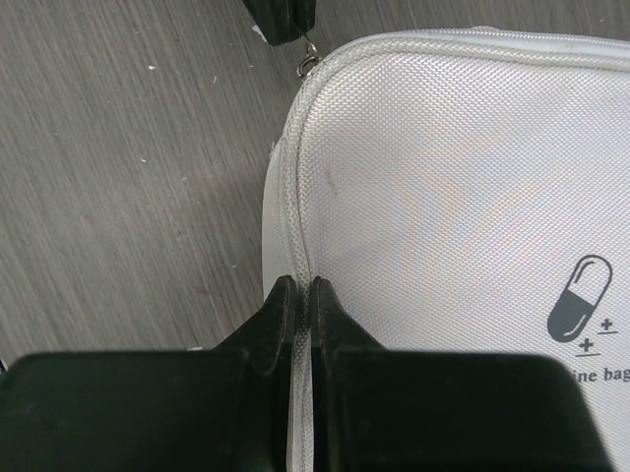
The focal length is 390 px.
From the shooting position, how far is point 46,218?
203 mm

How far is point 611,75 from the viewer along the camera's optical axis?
0.504 feet

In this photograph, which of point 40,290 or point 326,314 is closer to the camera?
point 326,314

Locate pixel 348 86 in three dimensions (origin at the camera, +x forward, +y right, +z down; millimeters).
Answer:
(130, 13, -52)

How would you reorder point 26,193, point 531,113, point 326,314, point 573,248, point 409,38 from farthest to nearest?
1. point 26,193
2. point 573,248
3. point 531,113
4. point 409,38
5. point 326,314

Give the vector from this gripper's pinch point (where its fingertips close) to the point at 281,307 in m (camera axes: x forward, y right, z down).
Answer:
(-0.039, -0.006, 0.001)

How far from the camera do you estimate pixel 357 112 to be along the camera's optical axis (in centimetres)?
13.4

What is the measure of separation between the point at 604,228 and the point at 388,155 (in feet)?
0.38

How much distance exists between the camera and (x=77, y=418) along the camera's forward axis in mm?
31

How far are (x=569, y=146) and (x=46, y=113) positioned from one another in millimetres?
250

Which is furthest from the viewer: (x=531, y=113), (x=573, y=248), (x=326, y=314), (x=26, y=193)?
(x=26, y=193)

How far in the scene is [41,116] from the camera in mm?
198

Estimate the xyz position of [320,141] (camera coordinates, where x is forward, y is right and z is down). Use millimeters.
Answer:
(133, 4, -34)

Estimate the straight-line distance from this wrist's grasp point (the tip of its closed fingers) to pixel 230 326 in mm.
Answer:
97

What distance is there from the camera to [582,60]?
0.486 feet

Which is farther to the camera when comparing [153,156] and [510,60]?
[153,156]

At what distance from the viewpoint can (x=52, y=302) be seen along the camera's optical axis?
20.8cm

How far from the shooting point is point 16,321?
206mm

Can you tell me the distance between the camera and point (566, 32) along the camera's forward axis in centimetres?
24.9

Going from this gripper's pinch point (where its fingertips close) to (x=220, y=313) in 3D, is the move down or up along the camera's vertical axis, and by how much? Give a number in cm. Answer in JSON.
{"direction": "down", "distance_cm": 2.5}

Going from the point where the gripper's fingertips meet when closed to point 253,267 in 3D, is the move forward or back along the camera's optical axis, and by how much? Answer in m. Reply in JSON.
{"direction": "forward", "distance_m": 0.078}

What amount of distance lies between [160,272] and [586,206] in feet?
0.71

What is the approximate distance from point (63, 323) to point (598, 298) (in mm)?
279

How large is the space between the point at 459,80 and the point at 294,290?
0.314ft

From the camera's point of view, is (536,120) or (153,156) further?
(153,156)

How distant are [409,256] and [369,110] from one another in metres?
0.06

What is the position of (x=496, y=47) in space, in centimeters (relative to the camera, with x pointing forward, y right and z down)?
(13.8, 6.7, -7.0)
